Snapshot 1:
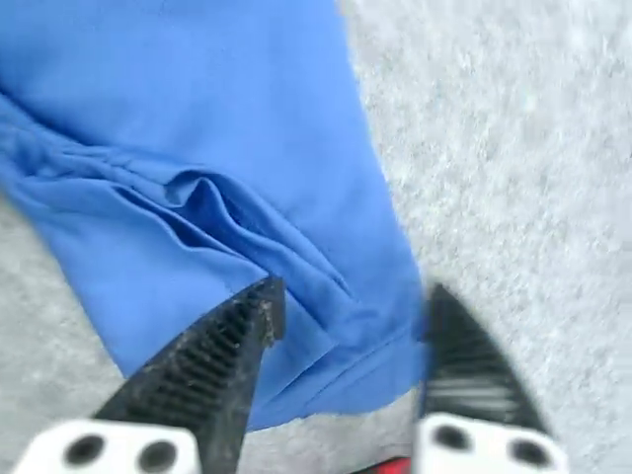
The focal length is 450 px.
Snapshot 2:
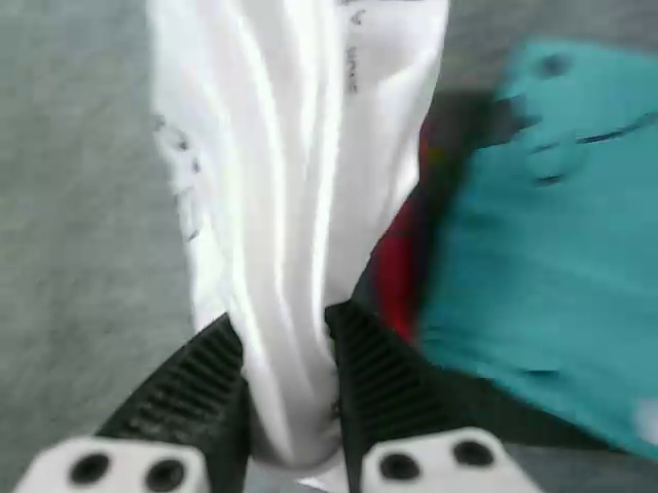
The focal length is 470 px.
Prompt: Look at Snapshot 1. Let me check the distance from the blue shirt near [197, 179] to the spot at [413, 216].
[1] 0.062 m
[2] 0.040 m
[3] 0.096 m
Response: 3

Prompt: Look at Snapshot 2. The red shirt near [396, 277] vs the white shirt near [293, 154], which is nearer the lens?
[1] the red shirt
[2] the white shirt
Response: 2

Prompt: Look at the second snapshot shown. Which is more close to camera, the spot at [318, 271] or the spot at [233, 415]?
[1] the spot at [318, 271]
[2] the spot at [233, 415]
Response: 2

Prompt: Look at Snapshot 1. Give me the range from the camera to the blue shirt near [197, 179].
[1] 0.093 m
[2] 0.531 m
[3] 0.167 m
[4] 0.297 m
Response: 3

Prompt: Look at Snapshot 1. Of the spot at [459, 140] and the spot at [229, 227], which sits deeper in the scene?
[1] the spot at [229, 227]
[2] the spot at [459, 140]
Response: 2

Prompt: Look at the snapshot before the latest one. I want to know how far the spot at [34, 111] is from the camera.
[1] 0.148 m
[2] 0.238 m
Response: 1

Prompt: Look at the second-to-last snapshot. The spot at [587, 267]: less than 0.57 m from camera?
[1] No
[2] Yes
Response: 2

